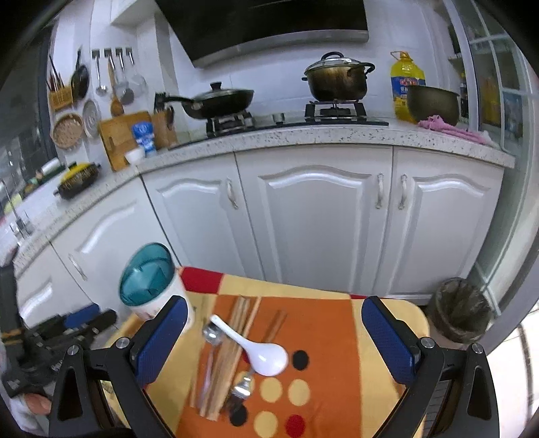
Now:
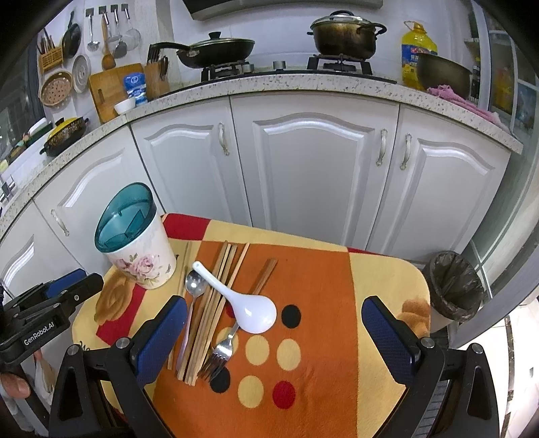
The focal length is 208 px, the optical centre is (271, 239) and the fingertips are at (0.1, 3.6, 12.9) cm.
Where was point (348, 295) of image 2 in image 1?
[351, 338]
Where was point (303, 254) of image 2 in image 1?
[310, 304]
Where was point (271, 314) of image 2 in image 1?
[282, 359]
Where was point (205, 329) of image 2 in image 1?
[224, 373]
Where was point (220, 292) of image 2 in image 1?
[236, 341]
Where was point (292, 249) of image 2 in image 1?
[300, 300]
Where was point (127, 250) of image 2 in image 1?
[151, 305]
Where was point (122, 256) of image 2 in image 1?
[146, 310]
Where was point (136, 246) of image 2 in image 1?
[159, 301]
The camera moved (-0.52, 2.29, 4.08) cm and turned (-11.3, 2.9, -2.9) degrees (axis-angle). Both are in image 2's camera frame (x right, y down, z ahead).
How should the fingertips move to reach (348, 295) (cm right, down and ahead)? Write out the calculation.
Same point in image 1: (351, 338)
Lens distortion: too large to triangulate
Estimated depth ≈ 27.6 cm
Right of the camera ≈ 11.0 cm
Down from the camera ≈ 8.1 cm
Offset = (right, down, depth) − fingertips = (11.0, 8.1, 27.6) − (0.1, 3.6, 12.9) = (10.9, 4.5, 14.7) cm
Between the fingers? no
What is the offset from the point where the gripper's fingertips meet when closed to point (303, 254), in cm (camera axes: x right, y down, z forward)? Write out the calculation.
Same point in image 1: (310, 304)
Lens distortion: small
Without the rotation = (310, 304) rotated by (11.3, -2.9, 2.9) degrees = (296, 262)
Parallax in y = 262 − 254 = 8 px, too small to triangulate
Estimated depth ≈ 33.6 cm
Right of the camera = (x − centre x) × depth / focal length = (303 − 271) × 33.6 / 208 = 5.2 cm
Down from the camera = (y − centre y) × depth / focal length = (254 − 239) × 33.6 / 208 = 2.4 cm
Offset = (right, down, depth) − fingertips = (5.2, 2.4, 33.6) − (0.1, 3.6, 12.9) = (5.1, -1.2, 20.7) cm
Between the fingers? no
